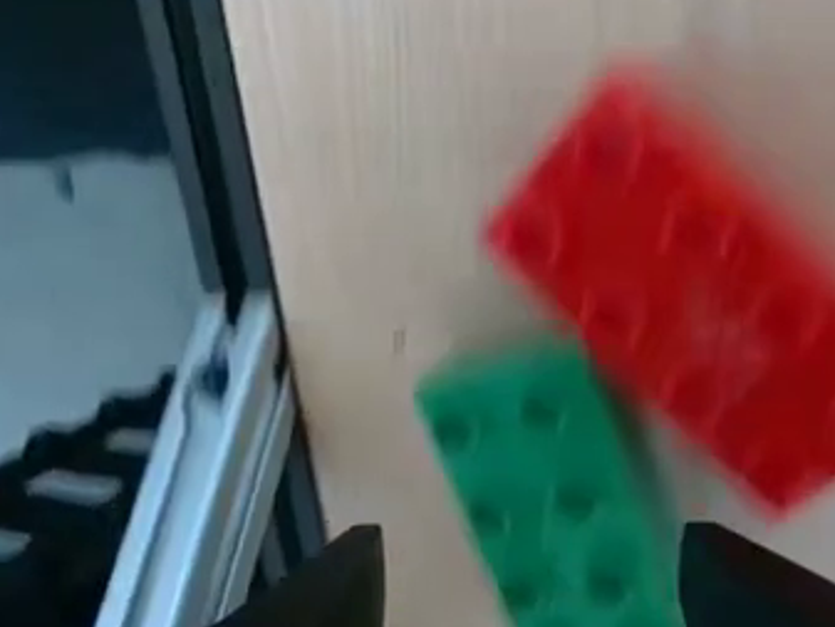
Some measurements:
Moving a pointer rightward across the image, is the green block near <566, 521> reached after the red block near <704, 301>?
Answer: no
After an up-down flip of the picture, where would the green block near <566, 521> sit relative to the red block near <704, 301>: left or right?
Answer: left
Trimming the image upward from its lower edge, which of the red block near <704, 301> or the green block near <566, 521> is the last to be trimmed off?
Answer: the red block
